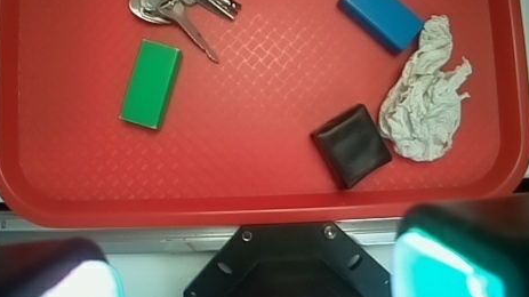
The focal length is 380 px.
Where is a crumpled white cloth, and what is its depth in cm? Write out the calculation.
Position in the image: (425, 94)
Edge pixels: (401, 74), (460, 106)
Span in pixels = √((460 - 401)² + (106 - 74)²) = 67 px
Physical span ≈ 5.5 cm
Distance from the camera = focal length · physical span / span in pixels = 380 · 5.5 / 67 = 31.2 cm
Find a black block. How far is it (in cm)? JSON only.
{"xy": [350, 145], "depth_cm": 28.8}
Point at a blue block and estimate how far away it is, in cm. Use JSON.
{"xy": [379, 13], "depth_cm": 30.1}
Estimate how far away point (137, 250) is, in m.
0.30
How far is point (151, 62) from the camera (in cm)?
29.6
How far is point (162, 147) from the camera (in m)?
0.30
